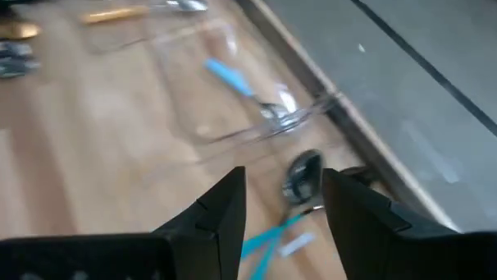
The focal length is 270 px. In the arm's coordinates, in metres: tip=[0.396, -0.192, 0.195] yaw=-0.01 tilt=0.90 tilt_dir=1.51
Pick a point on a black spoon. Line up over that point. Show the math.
Black spoon: pixel (301, 179)
Going straight down, the gripper lands at: (262, 245)
Gap right in the image ≈ 0.044 m
Gap up in the image ≈ 0.072 m
Image right, in the arm's axes = (cos(yaw), sin(yaw)) = (cos(-0.01), sin(-0.01)) = (1.000, -0.010)
Image up, in the arm's axes = (-sin(yaw), cos(yaw)) = (0.010, 1.000)
Move = gap right · image right + gap up · image up = 0.044 · (1.000, -0.010) + 0.072 · (0.010, 1.000) = (0.045, 0.072) m
Goal = tip + move = (0.396, -0.192) + (0.045, 0.072) = (0.441, -0.120) m
Length of the move = √(0.045² + 0.072²) = 0.085 m
Lined up to begin with (within 0.02 m)? 0.085 ≥ 0.02, so no
